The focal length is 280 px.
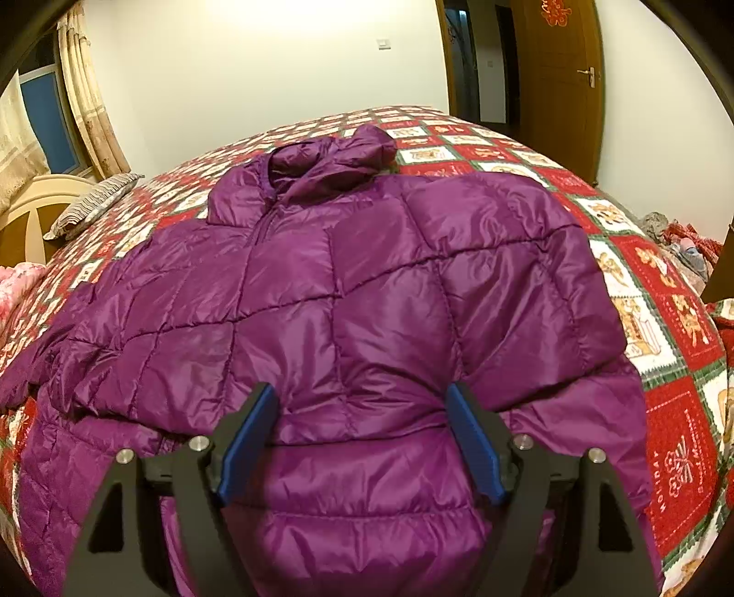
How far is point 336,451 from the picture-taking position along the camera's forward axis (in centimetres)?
9.4

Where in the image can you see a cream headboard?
(32, 207)

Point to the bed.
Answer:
(661, 285)

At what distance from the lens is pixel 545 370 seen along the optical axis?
9.4 cm

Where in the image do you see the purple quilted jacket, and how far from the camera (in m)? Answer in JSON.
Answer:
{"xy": [349, 294], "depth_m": 0.134}

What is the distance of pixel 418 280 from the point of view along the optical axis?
125 mm

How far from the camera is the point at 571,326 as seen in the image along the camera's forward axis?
0.329 feet

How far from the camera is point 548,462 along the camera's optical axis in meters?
0.06

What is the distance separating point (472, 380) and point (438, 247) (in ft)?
0.21

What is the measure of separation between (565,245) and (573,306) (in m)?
0.04

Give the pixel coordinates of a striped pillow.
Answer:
(92, 205)

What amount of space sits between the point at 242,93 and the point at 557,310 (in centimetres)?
215.8

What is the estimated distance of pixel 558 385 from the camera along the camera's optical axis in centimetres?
9.0

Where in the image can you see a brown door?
(560, 87)

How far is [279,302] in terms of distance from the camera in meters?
0.14

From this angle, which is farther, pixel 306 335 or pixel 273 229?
pixel 273 229

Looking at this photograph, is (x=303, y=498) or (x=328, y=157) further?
(x=328, y=157)

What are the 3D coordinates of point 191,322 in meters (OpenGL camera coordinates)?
(-0.103, -0.006, -0.151)

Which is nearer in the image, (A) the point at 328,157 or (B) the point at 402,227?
(B) the point at 402,227

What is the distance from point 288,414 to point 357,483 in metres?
0.04

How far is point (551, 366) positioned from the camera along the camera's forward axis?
0.10m

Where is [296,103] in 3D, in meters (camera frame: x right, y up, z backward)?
(-0.428, 1.439, -1.497)
